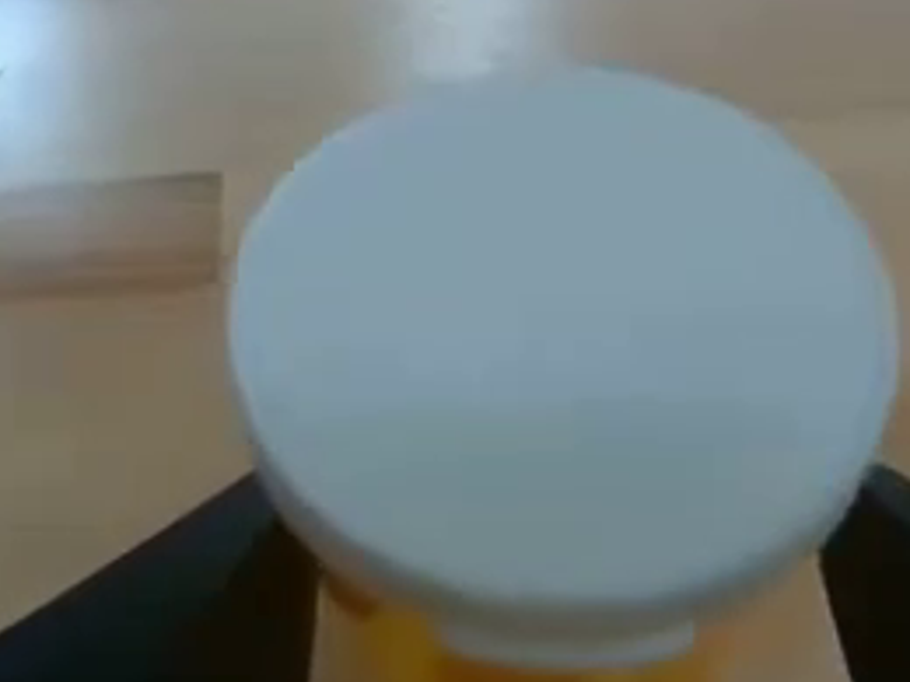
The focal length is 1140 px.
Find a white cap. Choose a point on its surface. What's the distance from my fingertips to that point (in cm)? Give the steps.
Where the fingertips would meet: pixel (577, 506), depth ≈ 11.0 cm
White cap: pixel (568, 320), depth ≈ 7.3 cm
Forward = object depth - fingertip depth = 7.3 - 11.0 = -3.7 cm
Right of the fingertips ≈ -0.4 cm
Down from the fingertips ≈ -1.8 cm
Total distance = sqrt(forward^2 + right^2 + down^2) = sqrt((-3.7)^2 + (-0.4)^2 + (-1.8)^2) = 4.1 cm
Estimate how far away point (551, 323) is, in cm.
7.3
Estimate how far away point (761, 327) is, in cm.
7.3
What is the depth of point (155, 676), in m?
0.07
